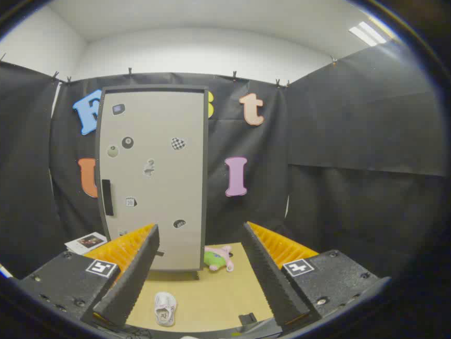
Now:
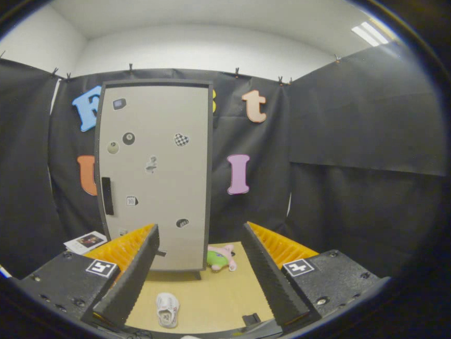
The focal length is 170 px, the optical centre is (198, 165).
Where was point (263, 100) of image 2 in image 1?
[260, 103]
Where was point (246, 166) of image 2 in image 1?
[244, 169]
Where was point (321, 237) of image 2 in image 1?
[319, 238]
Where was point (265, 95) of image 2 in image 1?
[263, 98]
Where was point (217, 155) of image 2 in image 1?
[214, 158]
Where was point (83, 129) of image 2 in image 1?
[84, 132]
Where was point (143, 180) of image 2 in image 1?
[141, 183]
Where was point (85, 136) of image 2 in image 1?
[86, 140]
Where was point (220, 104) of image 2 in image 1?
[218, 107]
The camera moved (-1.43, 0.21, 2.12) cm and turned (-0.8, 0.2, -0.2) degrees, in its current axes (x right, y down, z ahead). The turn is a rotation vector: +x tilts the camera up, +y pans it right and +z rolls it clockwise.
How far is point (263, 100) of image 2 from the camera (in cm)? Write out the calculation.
Same point in image 1: (260, 103)
Lens distortion: too large to triangulate
Estimated depth ≈ 112.2 cm
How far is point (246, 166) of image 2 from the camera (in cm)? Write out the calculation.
Same point in image 1: (244, 169)
Lens distortion: small
With the camera's turn undone = (244, 169) rotated by (0.8, -0.2, 0.2) degrees = (243, 167)
Parallax in x = 243 - 246 = -3 px, too small to triangulate
Estimated depth ≈ 113.5 cm
